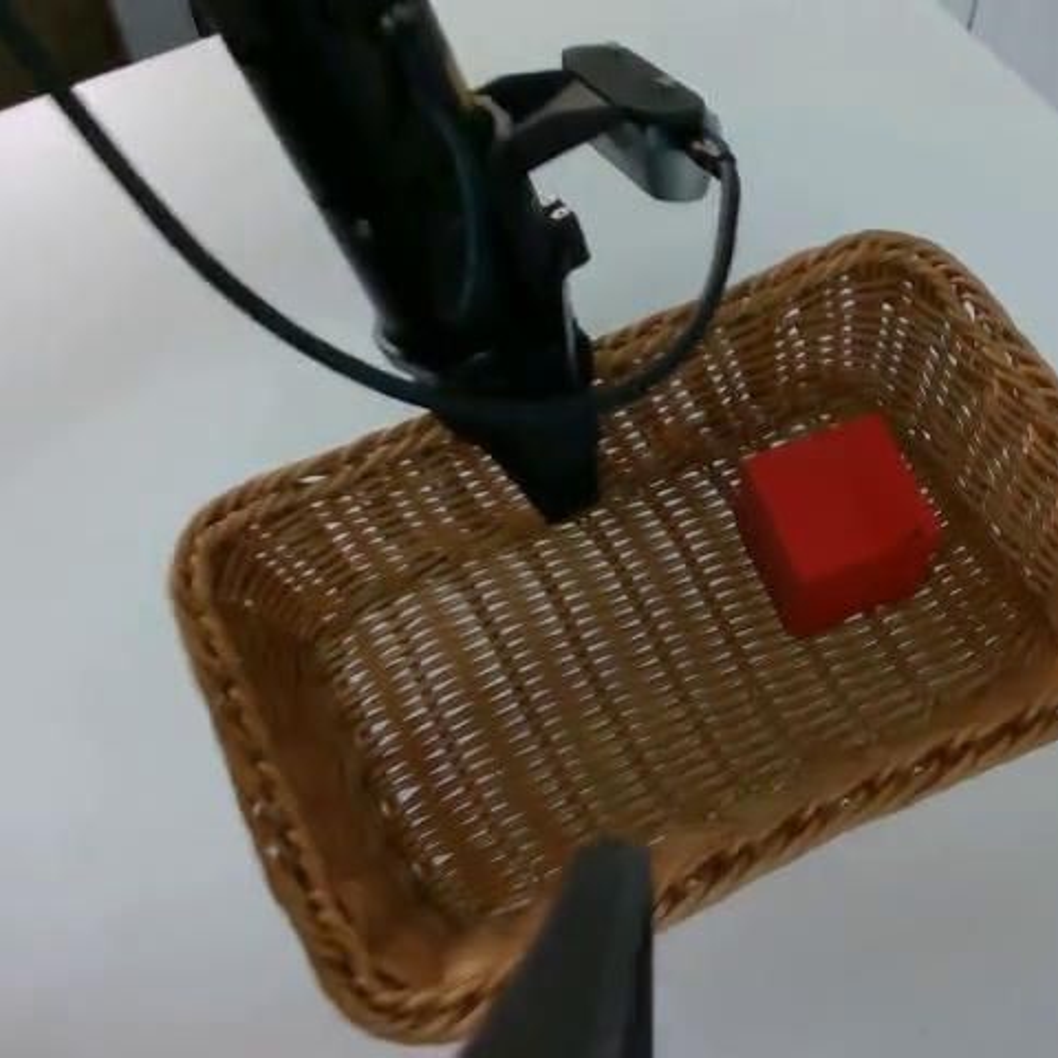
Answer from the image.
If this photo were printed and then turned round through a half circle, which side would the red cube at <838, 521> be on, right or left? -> Left
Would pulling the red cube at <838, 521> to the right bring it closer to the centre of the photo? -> No
